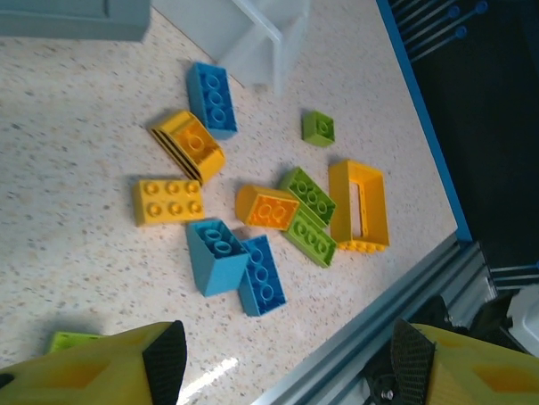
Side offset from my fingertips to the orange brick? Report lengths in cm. left 2.1 centimeters
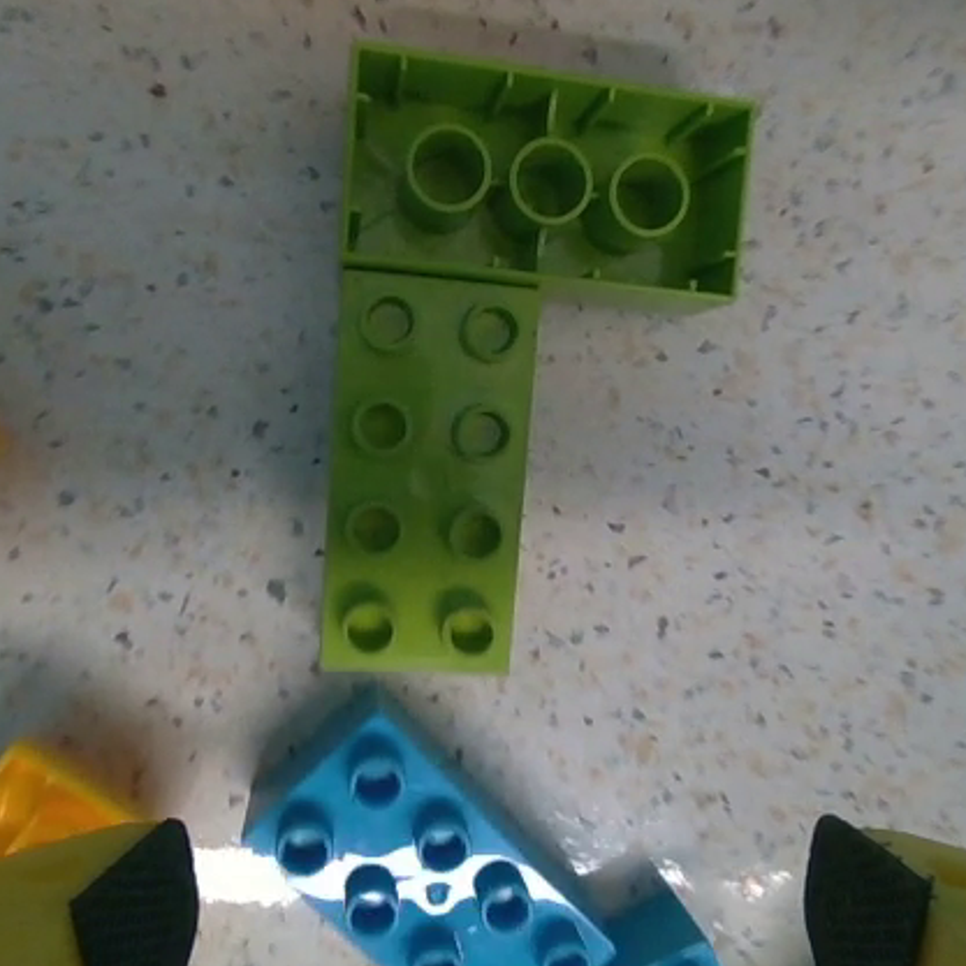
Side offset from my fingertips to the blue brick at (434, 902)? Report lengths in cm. left 1.2 centimeters
